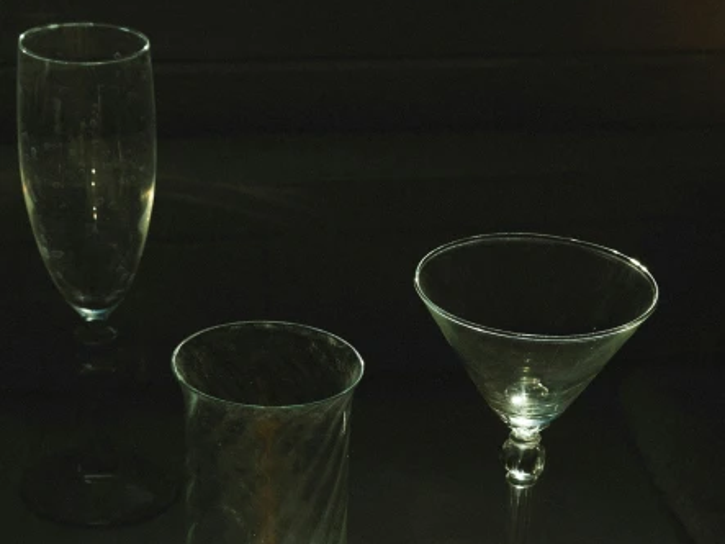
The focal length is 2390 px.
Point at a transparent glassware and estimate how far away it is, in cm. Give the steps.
Position in the image: (87, 240)
Endpoints: (82, 23), (97, 525)
Size in the image = √((97 − 82)² + (525 − 23)²) = 502 px
Actual size ≈ 20.4 cm
Depth = focal length × actual size ÷ size in the image = 2390 × 20.4 ÷ 502 = 97.1 cm
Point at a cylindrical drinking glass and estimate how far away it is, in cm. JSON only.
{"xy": [272, 541], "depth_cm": 87.3}
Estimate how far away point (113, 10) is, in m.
1.091
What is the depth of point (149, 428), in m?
1.087
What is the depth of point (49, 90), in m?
0.943
